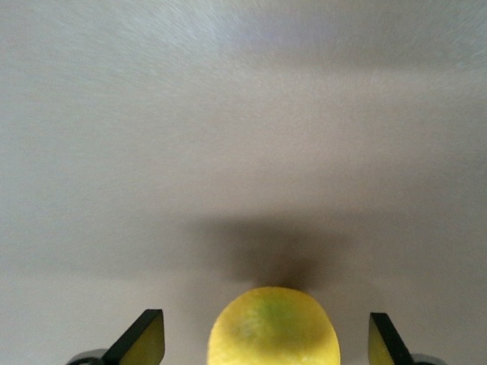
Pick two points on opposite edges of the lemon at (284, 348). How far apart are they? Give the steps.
Real size ≈ 5.9 cm
Edge pixels: (208, 348), (339, 348)
Size in the image = 339 - 208 = 131 px
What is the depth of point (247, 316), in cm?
14.3
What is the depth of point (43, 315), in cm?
21.8
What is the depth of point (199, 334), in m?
0.212
